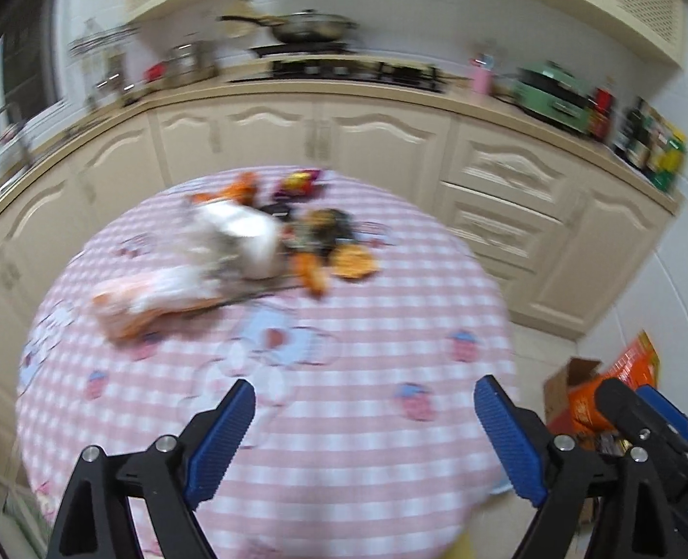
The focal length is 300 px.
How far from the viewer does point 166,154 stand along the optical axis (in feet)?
3.600

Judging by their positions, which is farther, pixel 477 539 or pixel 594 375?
pixel 594 375

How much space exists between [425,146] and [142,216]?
28.63 inches

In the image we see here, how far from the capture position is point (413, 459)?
165 millimetres

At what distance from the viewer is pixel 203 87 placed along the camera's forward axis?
0.894 meters

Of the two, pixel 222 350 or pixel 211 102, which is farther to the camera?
pixel 211 102

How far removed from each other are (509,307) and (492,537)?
85.7 cm

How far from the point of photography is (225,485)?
0.148 m

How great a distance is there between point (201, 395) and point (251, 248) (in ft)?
0.409

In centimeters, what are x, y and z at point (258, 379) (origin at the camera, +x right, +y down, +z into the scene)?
(-6.4, 7.3, 20.6)

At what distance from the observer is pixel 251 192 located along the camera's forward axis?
0.320 metres

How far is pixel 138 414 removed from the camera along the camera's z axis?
0.573ft

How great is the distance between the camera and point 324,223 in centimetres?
31.0

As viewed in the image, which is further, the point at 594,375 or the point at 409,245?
the point at 594,375

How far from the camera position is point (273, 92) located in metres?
0.798

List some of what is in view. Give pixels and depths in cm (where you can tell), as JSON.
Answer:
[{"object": "tipped white cup", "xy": [244, 239], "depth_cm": 24.1}, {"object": "purple wrapper", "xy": [302, 184], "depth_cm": 36.2}, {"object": "pink checked table", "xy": [360, 344], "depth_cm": 23.0}, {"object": "wok", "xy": [307, 28]}, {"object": "pale crumpled bag", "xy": [152, 295], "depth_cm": 21.0}]

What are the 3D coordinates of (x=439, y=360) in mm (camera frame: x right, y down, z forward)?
(74, 63, 219)

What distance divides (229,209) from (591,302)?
1.238 meters
